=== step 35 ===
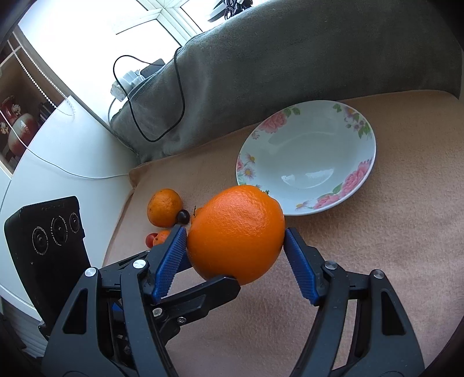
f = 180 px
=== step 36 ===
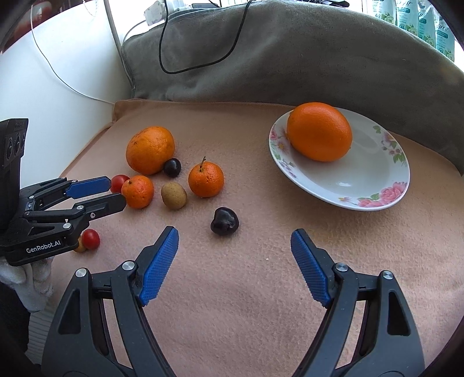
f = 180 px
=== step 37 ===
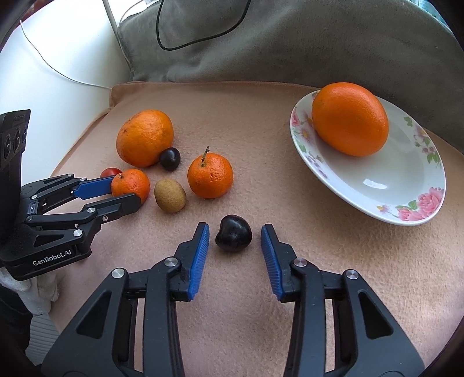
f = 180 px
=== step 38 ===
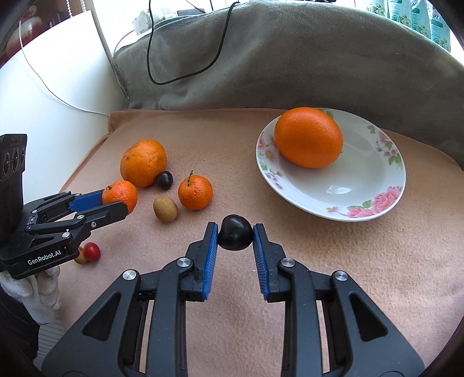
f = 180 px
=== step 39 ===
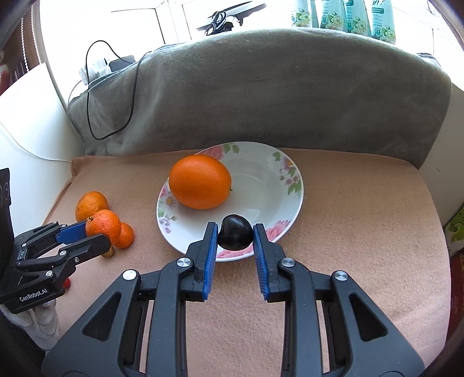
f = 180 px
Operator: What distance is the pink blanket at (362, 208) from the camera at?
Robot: Approximately 17.6 centimetres.
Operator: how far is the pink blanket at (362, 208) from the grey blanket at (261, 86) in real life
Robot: Approximately 19.6 centimetres.
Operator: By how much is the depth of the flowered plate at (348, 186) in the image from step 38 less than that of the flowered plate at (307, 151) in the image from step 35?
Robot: 5.3 centimetres.
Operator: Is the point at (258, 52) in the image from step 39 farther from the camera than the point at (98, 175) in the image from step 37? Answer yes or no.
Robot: No.
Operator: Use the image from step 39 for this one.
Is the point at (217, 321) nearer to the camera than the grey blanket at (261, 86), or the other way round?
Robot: The point at (217, 321).
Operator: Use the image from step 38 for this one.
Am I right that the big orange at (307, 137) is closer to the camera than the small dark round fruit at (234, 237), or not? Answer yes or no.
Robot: No.
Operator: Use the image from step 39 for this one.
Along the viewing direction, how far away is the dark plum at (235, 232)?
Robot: Approximately 11.1 centimetres.
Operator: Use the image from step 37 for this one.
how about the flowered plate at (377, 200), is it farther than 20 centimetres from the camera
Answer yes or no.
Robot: No.
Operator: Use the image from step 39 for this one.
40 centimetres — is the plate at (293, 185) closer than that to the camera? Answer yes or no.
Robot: Yes.
